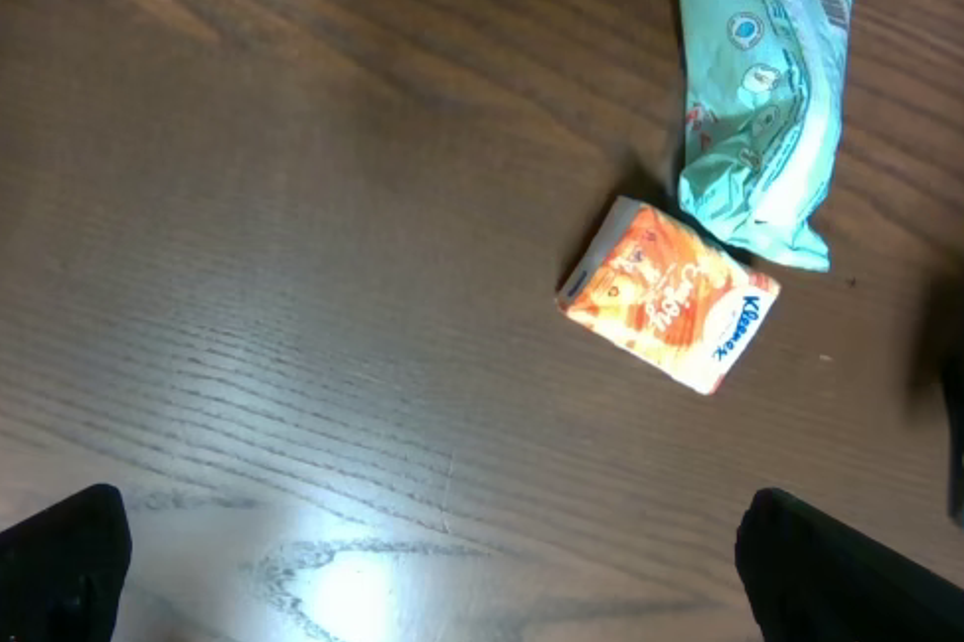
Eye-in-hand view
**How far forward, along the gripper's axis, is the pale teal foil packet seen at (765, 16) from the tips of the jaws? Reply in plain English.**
Counting only the direction the gripper points, the pale teal foil packet seen at (765, 16) is ahead of the jaw tips by 179 millimeters.

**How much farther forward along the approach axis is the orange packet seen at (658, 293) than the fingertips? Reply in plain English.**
The fingertips would draw even with the orange packet seen at (658, 293) after a forward move of 153 millimeters.

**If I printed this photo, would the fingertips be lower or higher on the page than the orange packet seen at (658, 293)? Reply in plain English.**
The fingertips are lower in the photo.

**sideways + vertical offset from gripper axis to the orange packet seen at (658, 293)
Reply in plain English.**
The alignment correction needed for the orange packet seen at (658, 293) in the tool frame is 89 millimeters to the right and 35 millimeters down.

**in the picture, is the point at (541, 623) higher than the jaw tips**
No.

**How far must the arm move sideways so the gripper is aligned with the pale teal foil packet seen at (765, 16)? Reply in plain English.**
I need to move sideways to line up with the pale teal foil packet seen at (765, 16), and the move is 121 millimeters to the right.

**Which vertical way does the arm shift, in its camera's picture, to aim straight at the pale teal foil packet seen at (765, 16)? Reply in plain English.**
Going by the hand-eye camera, the hand must shift toward the pale teal foil packet seen at (765, 16) up.

